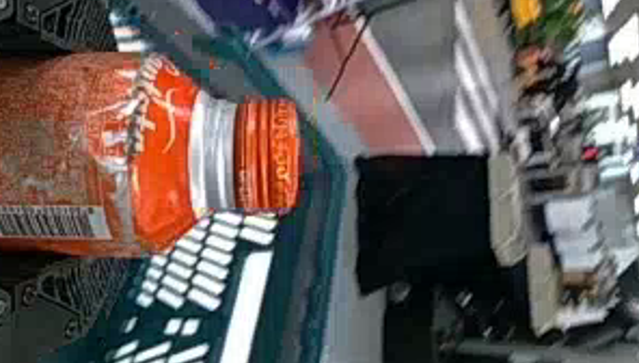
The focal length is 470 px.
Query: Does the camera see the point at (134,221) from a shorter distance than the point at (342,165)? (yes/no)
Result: Yes.
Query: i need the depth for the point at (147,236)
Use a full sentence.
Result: Looking through the camera, the point at (147,236) is about 0.147 m away.
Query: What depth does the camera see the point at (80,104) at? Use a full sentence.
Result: From the lens, the point at (80,104) is about 0.138 m away.
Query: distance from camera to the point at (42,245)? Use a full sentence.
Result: The distance from the camera to the point at (42,245) is 0.146 m.
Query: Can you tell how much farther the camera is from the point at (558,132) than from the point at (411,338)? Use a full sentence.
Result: The depth of the point at (558,132) exceeds that of the point at (411,338) by 1.418 m.
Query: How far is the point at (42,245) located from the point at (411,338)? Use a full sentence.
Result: distance from the point at (42,245) to the point at (411,338) is roughly 2.822 m
